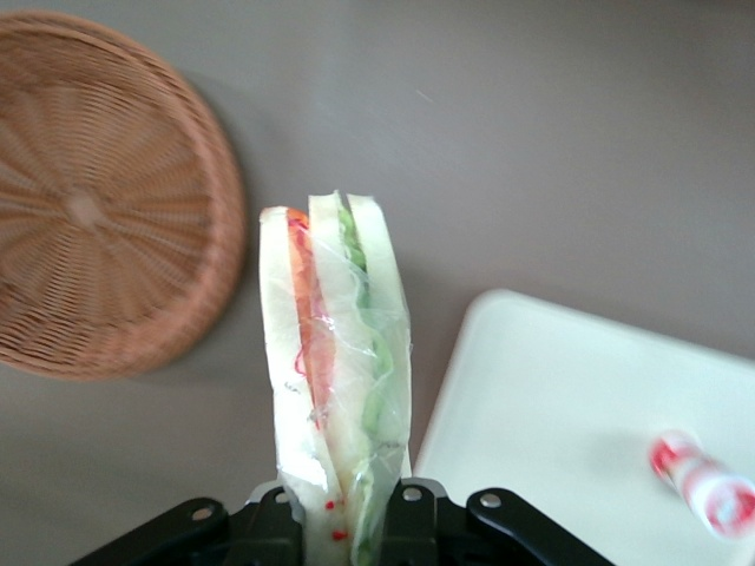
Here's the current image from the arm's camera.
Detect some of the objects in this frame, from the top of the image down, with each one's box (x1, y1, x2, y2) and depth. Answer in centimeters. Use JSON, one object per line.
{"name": "brown wicker basket", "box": [0, 12, 245, 380], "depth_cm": 41.7}
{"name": "white tray", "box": [415, 291, 755, 566], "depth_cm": 45.9}
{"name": "red and white tube", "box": [650, 432, 755, 538], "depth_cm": 38.1}

